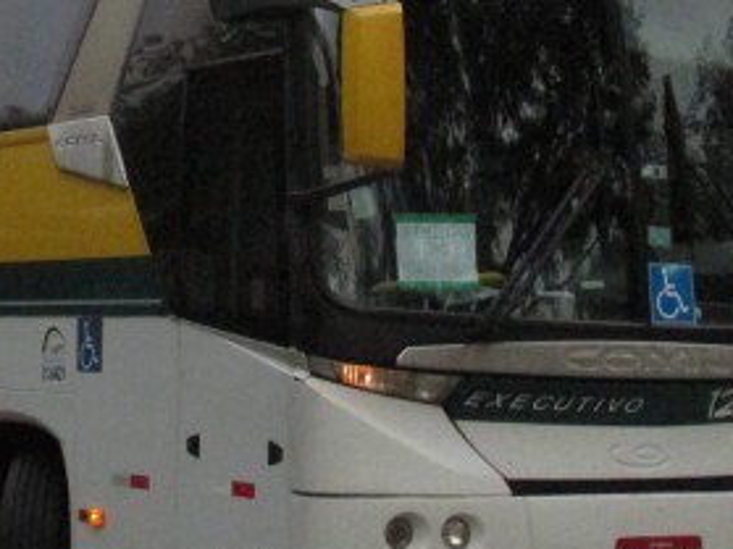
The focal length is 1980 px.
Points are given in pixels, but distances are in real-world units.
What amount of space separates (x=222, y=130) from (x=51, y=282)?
140 cm

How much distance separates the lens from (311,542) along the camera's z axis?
670cm

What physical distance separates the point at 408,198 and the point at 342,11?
853 millimetres

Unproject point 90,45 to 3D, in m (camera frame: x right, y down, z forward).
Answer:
(-1.14, -0.94, 8.10)

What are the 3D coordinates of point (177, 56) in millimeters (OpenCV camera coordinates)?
(-724, -836, 7551)

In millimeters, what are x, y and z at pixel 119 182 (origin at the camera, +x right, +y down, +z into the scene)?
(-974, -362, 7775)

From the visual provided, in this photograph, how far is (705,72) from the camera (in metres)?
7.71

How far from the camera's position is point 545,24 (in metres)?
7.34

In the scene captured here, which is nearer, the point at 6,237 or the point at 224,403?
the point at 224,403

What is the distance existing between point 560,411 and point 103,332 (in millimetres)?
1937

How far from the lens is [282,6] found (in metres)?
6.76

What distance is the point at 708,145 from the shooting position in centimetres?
758

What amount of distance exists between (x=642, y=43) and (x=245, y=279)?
69.4 inches

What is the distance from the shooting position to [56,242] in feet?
27.0

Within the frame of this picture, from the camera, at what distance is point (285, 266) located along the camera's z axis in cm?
688

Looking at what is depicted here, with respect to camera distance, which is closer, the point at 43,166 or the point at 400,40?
the point at 400,40

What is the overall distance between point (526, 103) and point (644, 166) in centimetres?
52

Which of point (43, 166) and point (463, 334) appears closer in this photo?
point (463, 334)

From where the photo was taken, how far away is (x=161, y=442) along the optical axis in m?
7.53

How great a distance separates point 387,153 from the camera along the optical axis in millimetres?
6071

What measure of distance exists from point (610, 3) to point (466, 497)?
6.52ft
